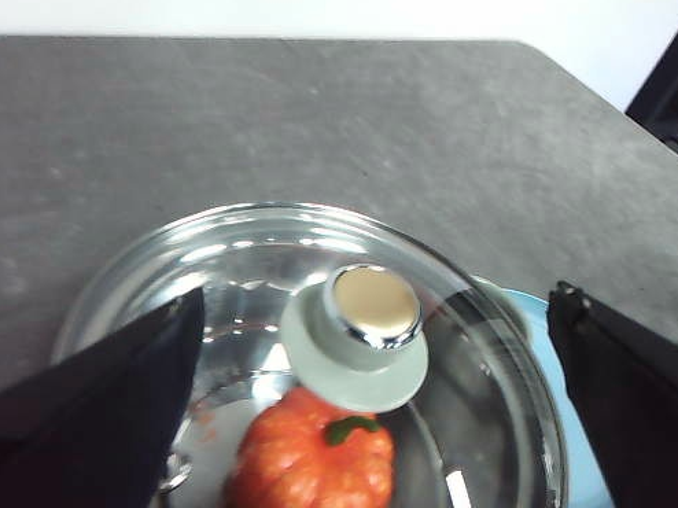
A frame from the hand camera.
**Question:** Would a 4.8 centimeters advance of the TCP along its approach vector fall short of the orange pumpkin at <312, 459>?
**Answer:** yes

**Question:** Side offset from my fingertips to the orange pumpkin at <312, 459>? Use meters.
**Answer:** left by 0.032 meters

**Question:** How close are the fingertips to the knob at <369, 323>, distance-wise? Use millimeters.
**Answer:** about 133 millimeters

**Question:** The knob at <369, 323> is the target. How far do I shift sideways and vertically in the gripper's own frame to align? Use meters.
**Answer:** left by 0.004 meters / down by 0.077 meters

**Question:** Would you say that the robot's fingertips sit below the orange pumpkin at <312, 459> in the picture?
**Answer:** no

